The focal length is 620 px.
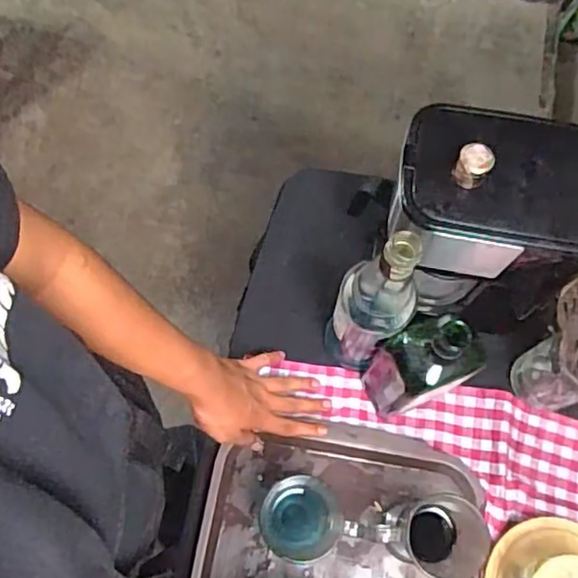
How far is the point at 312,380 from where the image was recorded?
750mm

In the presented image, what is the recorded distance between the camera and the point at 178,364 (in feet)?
1.880

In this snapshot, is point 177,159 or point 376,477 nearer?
point 376,477

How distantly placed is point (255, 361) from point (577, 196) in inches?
15.02

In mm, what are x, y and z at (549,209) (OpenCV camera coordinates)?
(232, -70, 551)

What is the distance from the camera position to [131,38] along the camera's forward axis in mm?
1783

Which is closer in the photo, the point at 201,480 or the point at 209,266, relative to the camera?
the point at 201,480

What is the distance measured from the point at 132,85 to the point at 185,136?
8.80 inches

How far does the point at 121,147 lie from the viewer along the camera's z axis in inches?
65.14

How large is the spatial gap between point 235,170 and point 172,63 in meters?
0.380

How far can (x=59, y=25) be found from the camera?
5.720 feet

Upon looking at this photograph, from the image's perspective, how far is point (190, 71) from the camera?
1780mm

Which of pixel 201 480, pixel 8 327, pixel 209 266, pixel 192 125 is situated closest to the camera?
pixel 8 327

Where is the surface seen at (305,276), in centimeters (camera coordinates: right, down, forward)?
(2.1, -1.5, 78.9)

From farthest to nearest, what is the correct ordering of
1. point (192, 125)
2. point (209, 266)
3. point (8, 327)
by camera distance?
point (192, 125) > point (209, 266) > point (8, 327)

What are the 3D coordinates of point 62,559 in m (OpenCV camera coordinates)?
(-0.122, 0.146, 0.335)

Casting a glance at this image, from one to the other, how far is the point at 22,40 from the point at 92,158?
1.336ft

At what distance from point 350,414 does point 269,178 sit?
107.5cm

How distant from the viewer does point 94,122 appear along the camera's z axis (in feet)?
5.464

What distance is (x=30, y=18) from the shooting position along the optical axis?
5.683ft

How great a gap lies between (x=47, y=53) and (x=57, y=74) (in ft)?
0.238

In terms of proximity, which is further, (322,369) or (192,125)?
(192,125)

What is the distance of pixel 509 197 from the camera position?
0.564m
